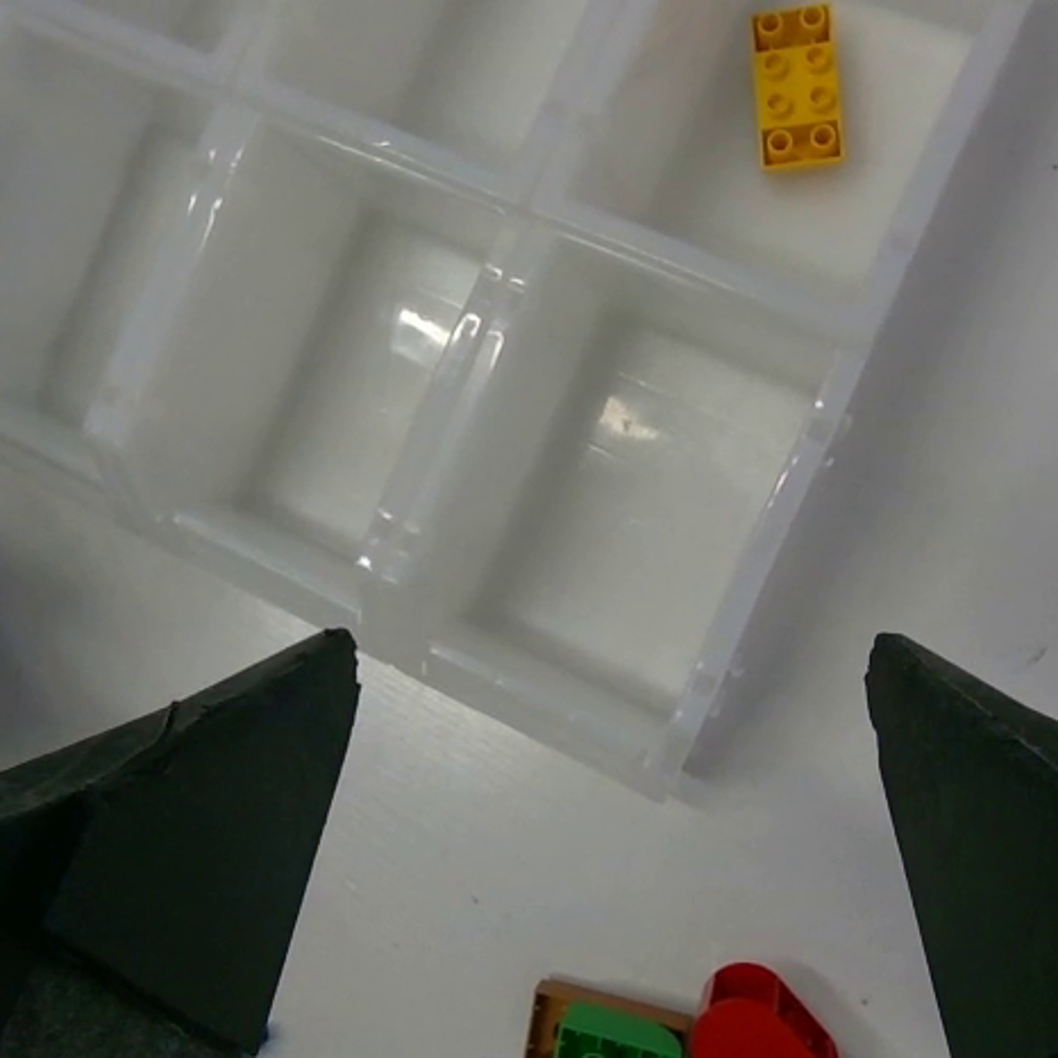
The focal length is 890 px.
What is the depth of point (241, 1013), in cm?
10.8
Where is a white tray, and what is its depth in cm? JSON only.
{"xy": [423, 312], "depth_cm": 38.7}
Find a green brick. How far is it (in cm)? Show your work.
Location: (609, 1050)
Edges: (559, 1046), (679, 1046)
Size in pixels = 679 − 559 = 120 px
True size ≈ 4.7 cm
Depth = focal length × true size ÷ size in pixels = 890 × 4.7 ÷ 120 = 34.9 cm
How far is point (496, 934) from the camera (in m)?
0.377
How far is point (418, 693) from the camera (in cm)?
38.5
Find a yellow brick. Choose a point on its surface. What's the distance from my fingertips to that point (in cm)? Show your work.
Where the fingertips would meet: at (608, 651), depth ≈ 14.9 cm
Yellow brick: at (795, 66), depth ≈ 34.0 cm
Forward = object depth − fingertip depth = 34.0 − 14.9 = 19.1 cm
Right of the fingertips ≈ 6.5 cm
Down from the fingertips ≈ -20.0 cm
Straight-line distance = √(forward² + right² + down²) = √(19.1² + 6.5² + (-20.0)²) = 28.4 cm
